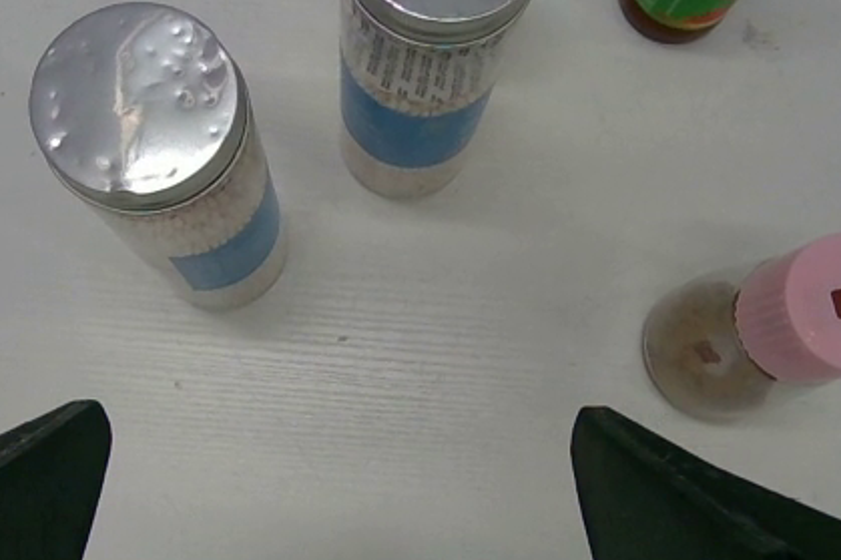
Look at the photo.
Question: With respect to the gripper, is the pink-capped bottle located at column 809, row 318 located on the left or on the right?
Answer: Right

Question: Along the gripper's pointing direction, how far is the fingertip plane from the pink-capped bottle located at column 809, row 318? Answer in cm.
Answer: Approx. 7.9 centimeters

